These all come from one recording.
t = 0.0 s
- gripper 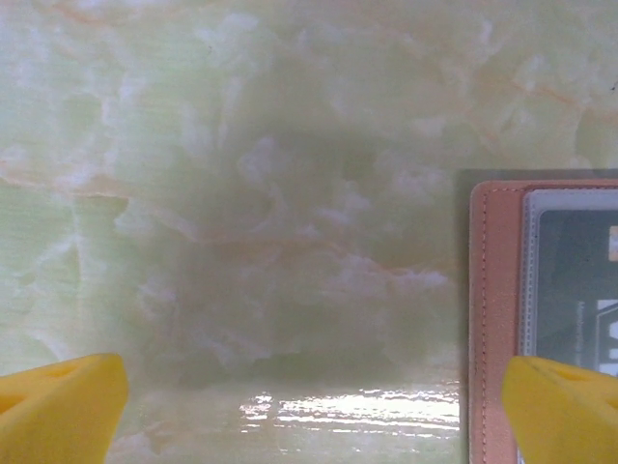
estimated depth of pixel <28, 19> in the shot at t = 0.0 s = 111 mm
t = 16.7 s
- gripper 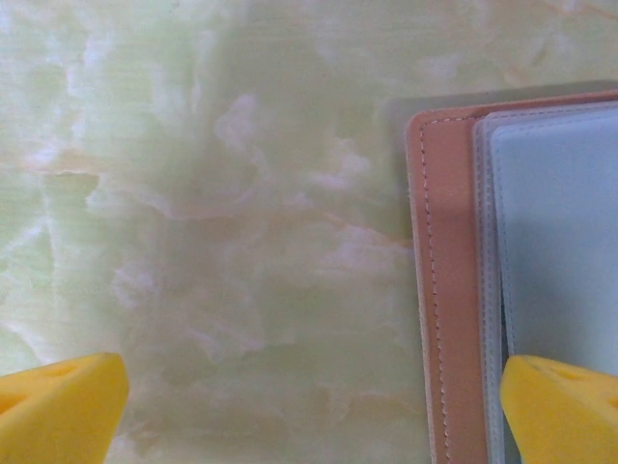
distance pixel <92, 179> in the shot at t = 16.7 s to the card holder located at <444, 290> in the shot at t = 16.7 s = 99 mm
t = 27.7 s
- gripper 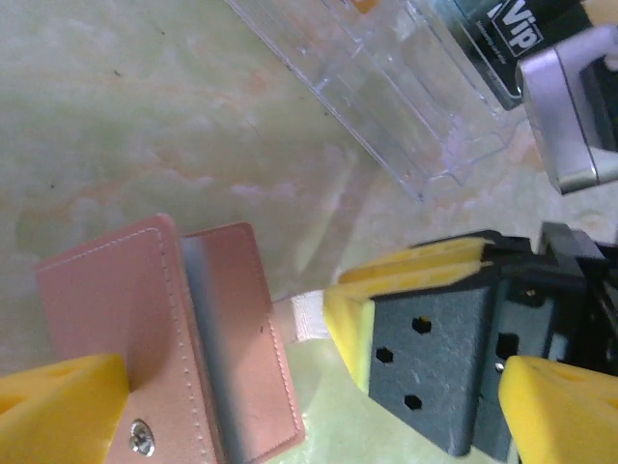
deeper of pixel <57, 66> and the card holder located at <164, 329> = pixel <57, 66>
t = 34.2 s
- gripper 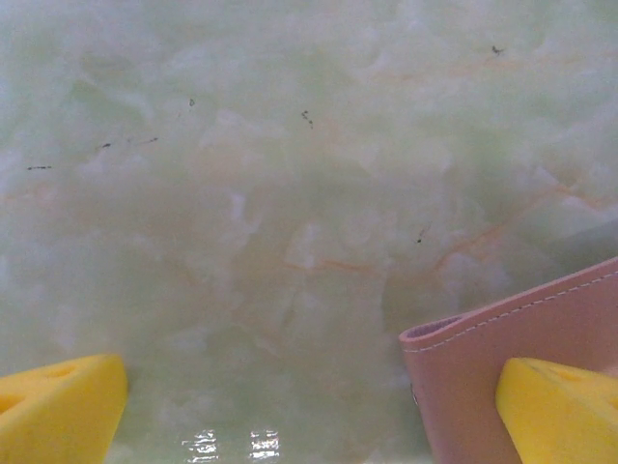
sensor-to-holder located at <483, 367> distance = 91 mm
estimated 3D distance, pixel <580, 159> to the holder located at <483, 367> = 62 mm
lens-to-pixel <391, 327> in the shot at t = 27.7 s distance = 118 mm
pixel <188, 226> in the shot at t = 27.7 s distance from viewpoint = 164 mm
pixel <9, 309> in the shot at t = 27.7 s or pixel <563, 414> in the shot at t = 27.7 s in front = pixel <563, 414> in the shot at t = 27.7 s
